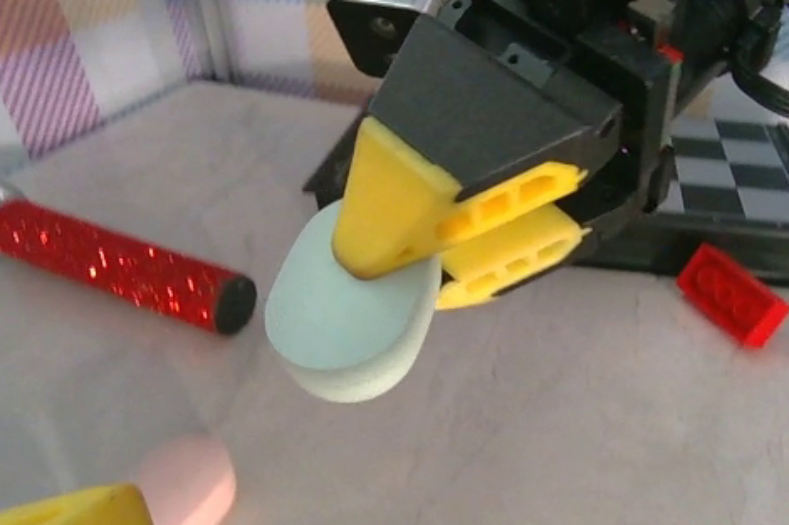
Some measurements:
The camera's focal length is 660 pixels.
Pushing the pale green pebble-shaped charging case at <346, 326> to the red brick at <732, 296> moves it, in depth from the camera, farther
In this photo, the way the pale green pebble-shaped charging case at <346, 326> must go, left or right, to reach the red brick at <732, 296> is right.
